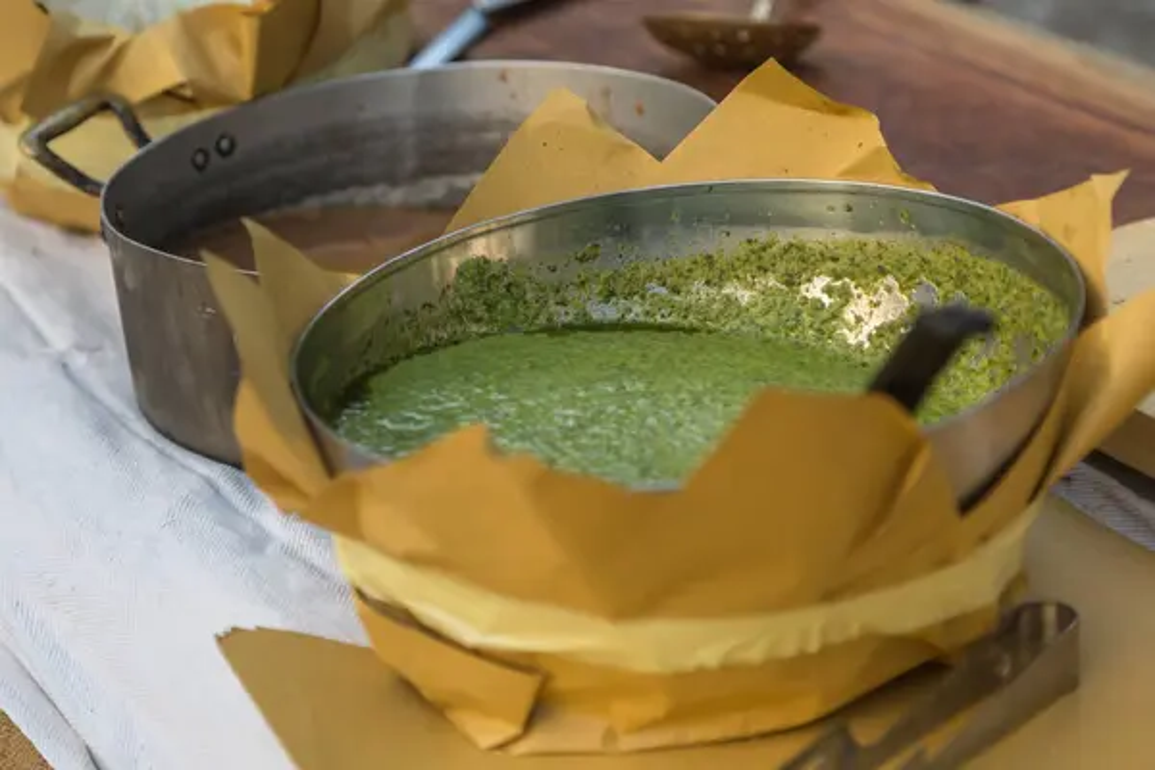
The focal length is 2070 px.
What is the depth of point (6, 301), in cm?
107.5
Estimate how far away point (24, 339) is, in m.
1.033
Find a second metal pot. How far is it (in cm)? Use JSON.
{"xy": [308, 172], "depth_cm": 110.7}
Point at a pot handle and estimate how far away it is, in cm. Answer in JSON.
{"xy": [74, 122], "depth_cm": 108.4}
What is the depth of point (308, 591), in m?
0.843
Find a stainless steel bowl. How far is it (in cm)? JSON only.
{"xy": [686, 237], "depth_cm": 84.6}
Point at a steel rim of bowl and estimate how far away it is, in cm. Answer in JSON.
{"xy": [682, 191], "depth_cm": 83.6}
